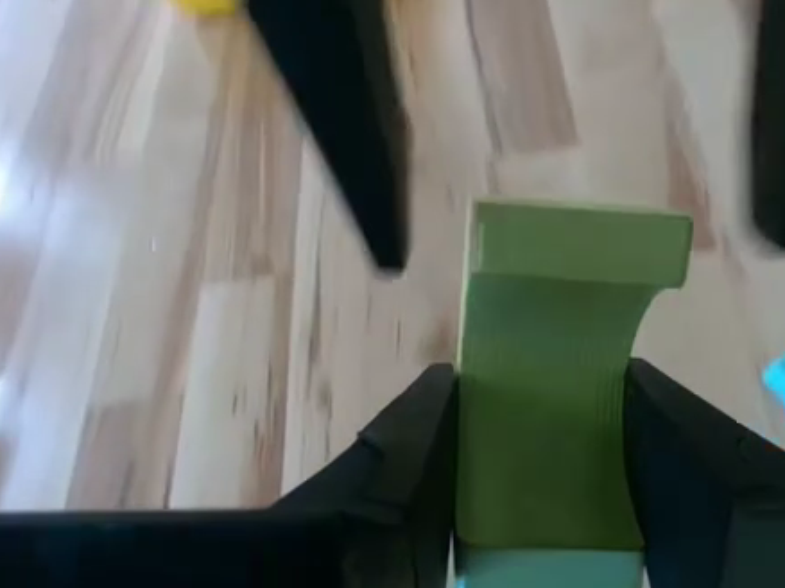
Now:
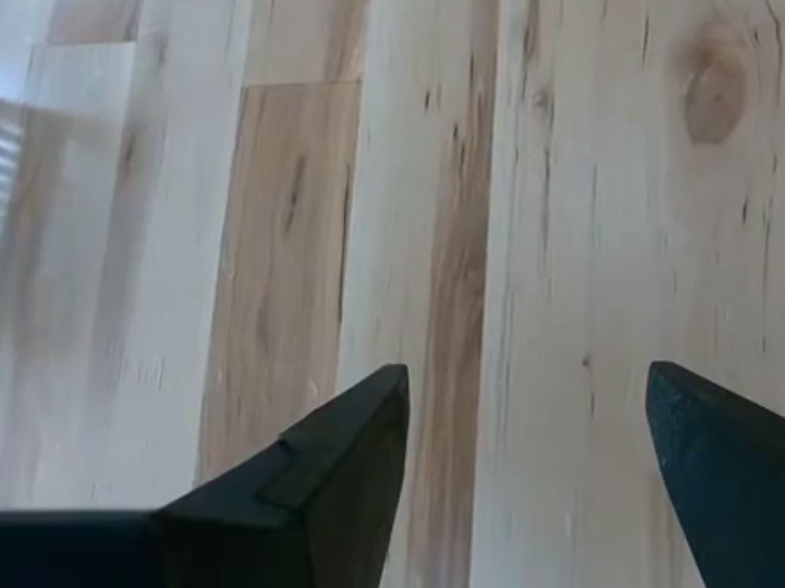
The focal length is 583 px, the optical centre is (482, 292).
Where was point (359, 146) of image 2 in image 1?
[179, 449]
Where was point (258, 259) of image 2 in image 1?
hidden
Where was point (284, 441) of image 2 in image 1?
on the gripper
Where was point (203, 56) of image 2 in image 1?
[58, 386]
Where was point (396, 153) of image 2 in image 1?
[209, 452]
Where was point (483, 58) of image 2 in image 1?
[278, 366]
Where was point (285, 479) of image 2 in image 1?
on the gripper
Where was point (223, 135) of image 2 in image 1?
[67, 452]
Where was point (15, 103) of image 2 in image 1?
out of view
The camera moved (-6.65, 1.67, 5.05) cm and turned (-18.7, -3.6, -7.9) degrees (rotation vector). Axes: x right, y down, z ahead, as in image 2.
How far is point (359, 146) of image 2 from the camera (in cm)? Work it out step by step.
Same point in image 1: (179, 449)
Lens distortion: small
Without the rotation = (179, 449) rotated by (18.7, 3.6, 7.9) degrees = (225, 216)
Parallax in x = 225 − 359 = -134 px
Pixels from centre = 225 − 482 = -257 px
Depth = (focal length × move right − pixels from centre × move ahead) / parallax = (583 × (-6.65) − (-257) × 5.05) / (-134) = (-3876.95 − (-1297.85)) / (-134) = -2579.1 / (-134) = 19.2 cm
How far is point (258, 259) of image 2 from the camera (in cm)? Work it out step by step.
Same point in image 1: hidden, so can't triangulate
Depth by eye ≈ 18.8 cm
